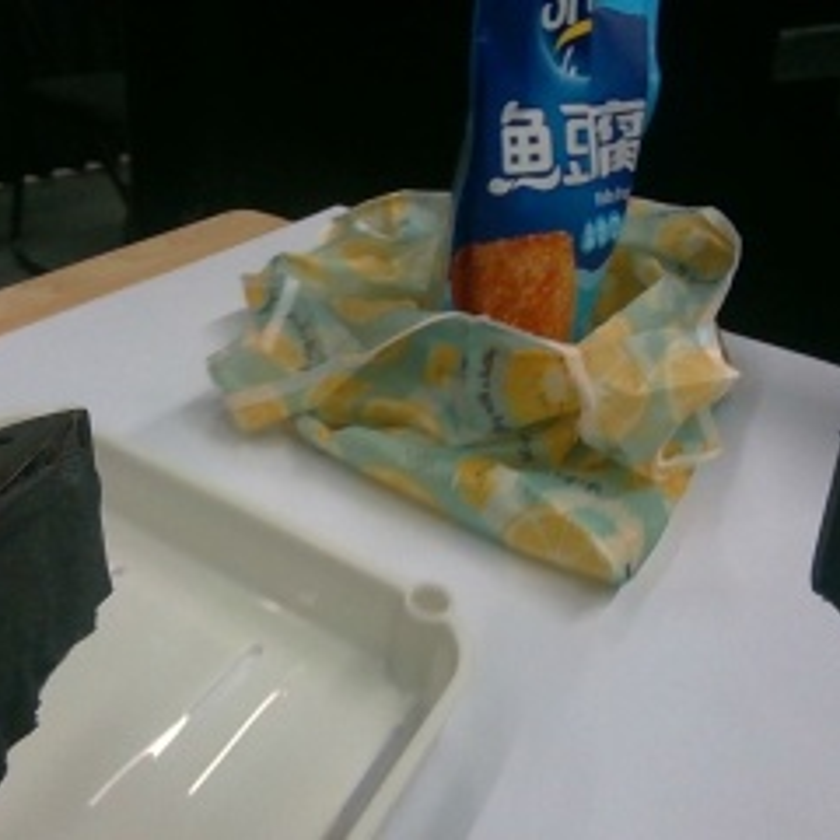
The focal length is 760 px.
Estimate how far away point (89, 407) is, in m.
0.376
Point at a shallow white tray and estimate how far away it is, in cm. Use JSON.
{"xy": [243, 712], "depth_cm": 24.2}
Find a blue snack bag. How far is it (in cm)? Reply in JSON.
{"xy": [565, 78], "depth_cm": 33.7}
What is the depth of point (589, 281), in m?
0.391
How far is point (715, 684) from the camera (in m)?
0.278
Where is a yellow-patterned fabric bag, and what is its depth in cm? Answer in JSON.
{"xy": [540, 435], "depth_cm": 34.6}
